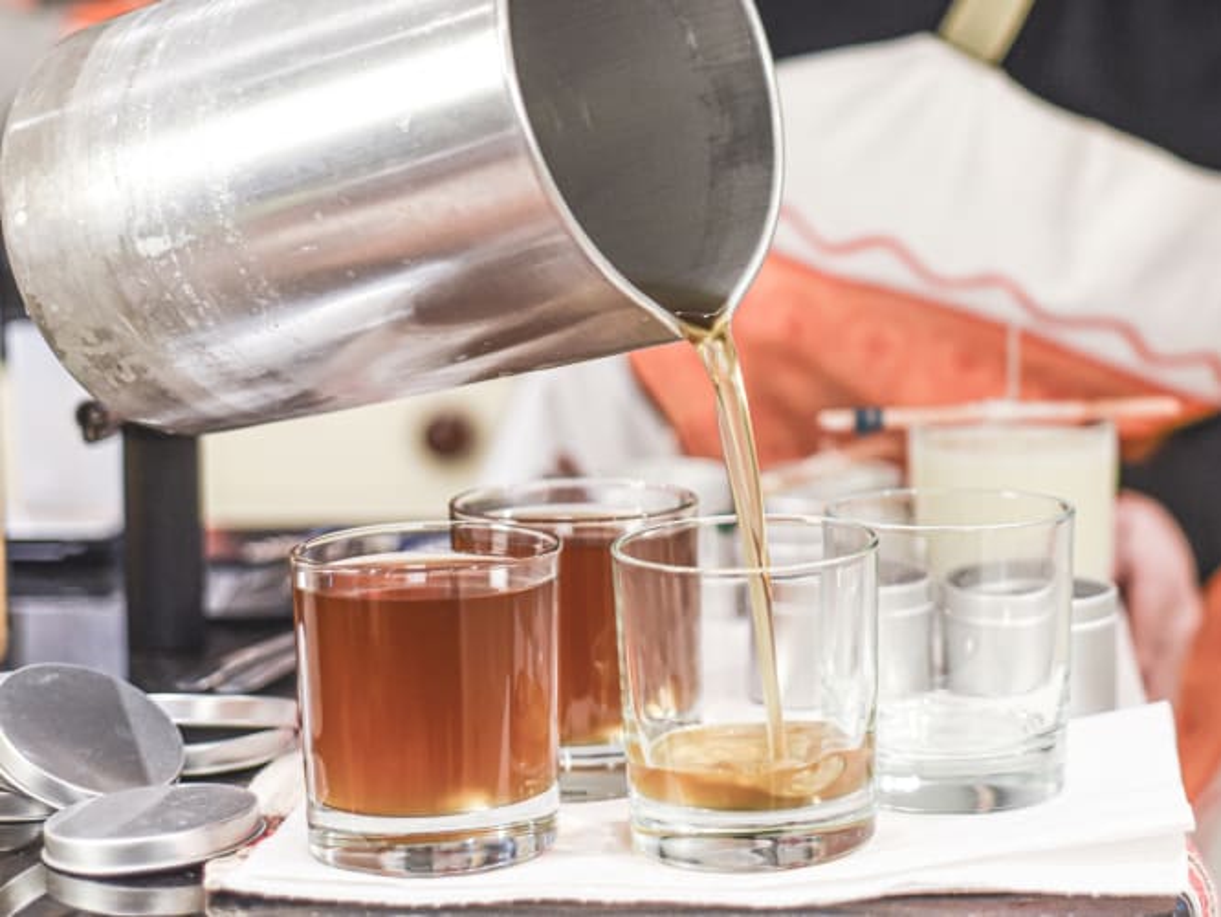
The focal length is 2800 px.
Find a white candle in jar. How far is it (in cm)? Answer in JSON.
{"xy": [1031, 472], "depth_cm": 109.9}
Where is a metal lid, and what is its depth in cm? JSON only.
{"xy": [151, 829], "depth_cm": 81.0}
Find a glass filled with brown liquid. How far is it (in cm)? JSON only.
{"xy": [428, 696], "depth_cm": 80.4}
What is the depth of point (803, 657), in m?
0.825
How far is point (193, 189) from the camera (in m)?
0.841
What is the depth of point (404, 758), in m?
0.803
